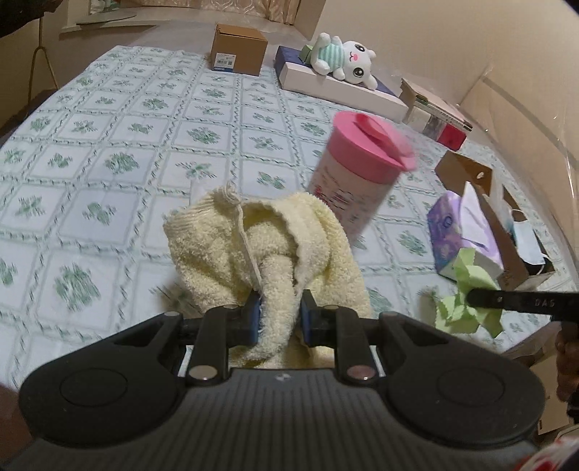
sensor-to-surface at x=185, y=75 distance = 49.6 centimetres
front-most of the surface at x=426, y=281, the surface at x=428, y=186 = the surface at x=426, y=281
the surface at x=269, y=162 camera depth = 34.6 centimetres
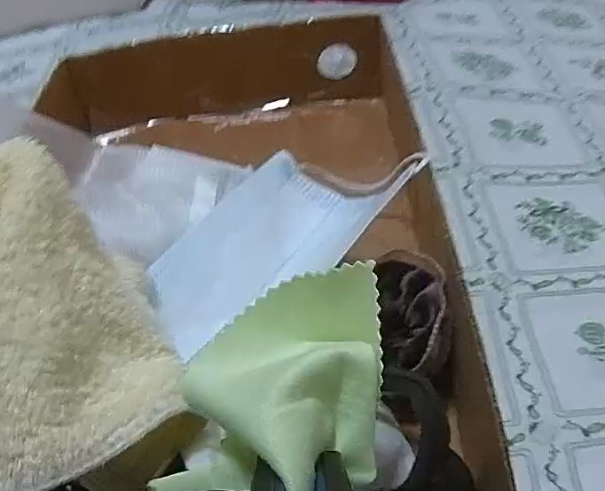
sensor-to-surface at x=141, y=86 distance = 43.4 centimetres
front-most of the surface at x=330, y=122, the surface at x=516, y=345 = the surface at x=516, y=345
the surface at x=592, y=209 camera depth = 36.9 centimetres
